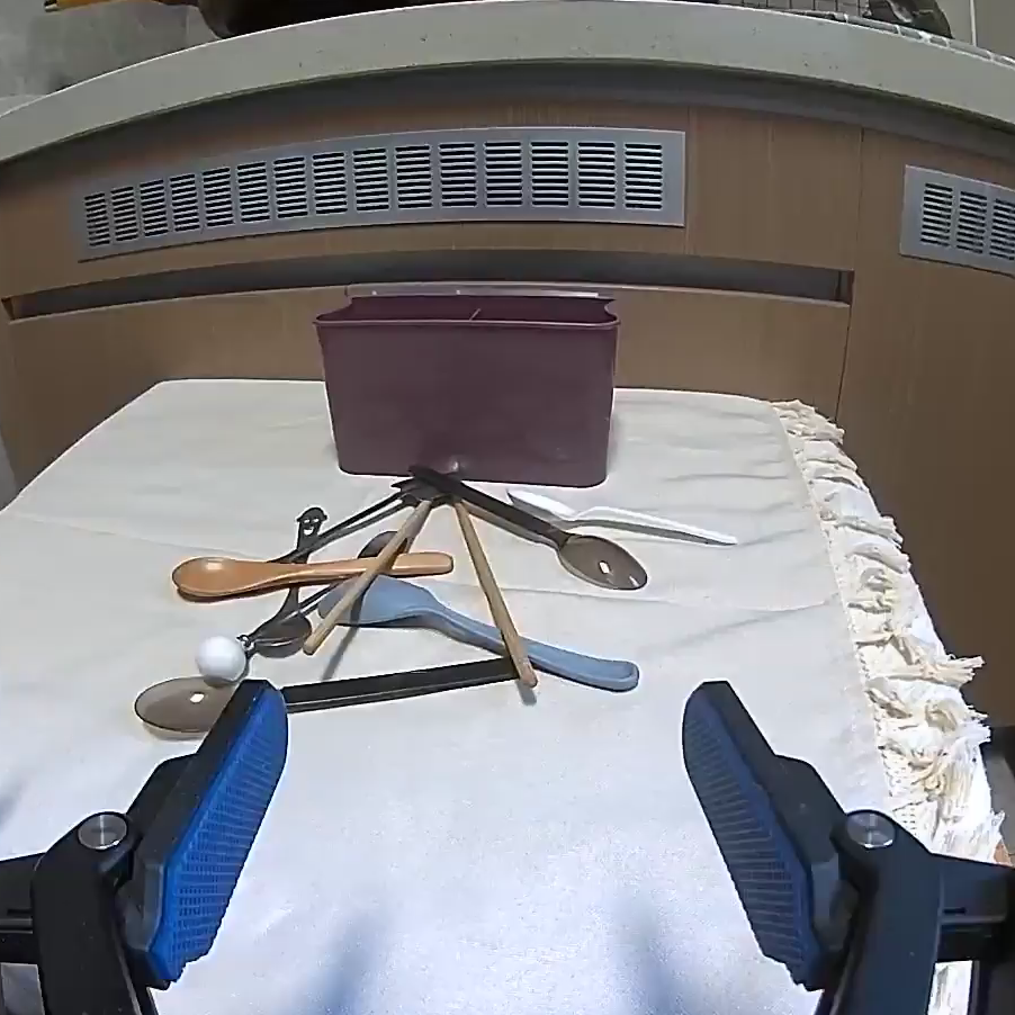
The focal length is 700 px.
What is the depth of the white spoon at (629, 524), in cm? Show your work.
Real size ≈ 12.9 cm
Edges: (511, 501), (732, 544)
Apparent size = sqrt((732 - 511)^2 + (544 - 501)^2) = 225 px
Distance = focal length * real size / apparent size = 700 * 12.9 / 225 = 40.1 cm
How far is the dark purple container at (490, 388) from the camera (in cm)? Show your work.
Real size ≈ 17.7 cm
Edges: (325, 382), (611, 389)
Apparent size = sqrt((611 - 325)^2 + (389 - 382)^2) = 286 px
Distance = focal length * real size / apparent size = 700 * 17.7 / 286 = 43.3 cm
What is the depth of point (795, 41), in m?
0.397
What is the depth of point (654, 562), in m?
0.350
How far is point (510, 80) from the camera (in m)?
0.475
